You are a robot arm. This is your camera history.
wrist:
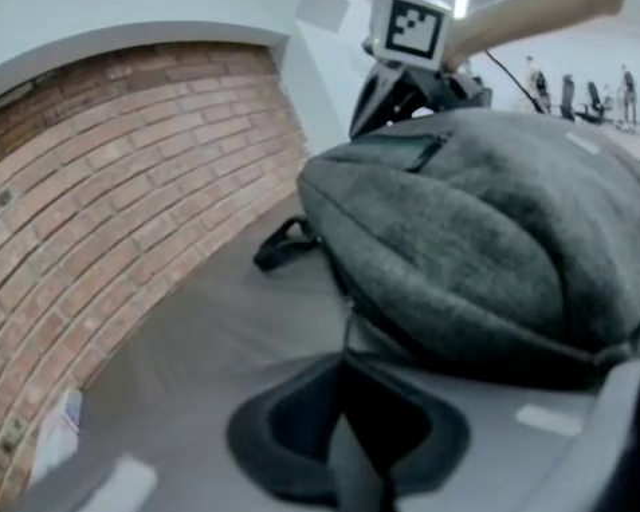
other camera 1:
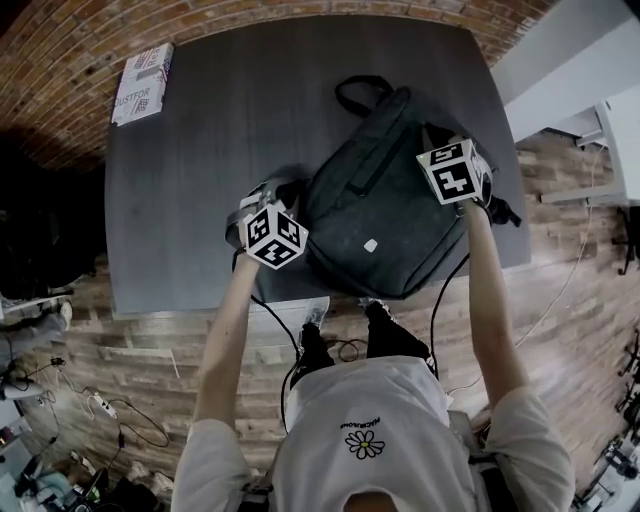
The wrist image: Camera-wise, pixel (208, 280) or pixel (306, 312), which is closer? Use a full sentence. Between pixel (208, 280) and pixel (306, 312), the one closer to the camera is pixel (306, 312).
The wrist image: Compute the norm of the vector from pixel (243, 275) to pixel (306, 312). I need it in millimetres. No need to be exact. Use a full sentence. distance from pixel (243, 275) to pixel (306, 312) is roughly 193 mm
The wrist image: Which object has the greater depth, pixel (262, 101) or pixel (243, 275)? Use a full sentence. Of the two, pixel (262, 101) and pixel (243, 275), the farther is pixel (262, 101).
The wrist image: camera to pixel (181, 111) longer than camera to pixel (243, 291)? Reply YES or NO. YES.
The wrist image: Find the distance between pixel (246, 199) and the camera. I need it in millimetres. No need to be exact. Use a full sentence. The depth of pixel (246, 199) is 657 mm.
